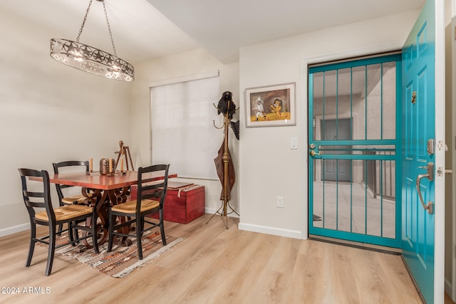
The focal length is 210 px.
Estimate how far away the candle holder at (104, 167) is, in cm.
242.2
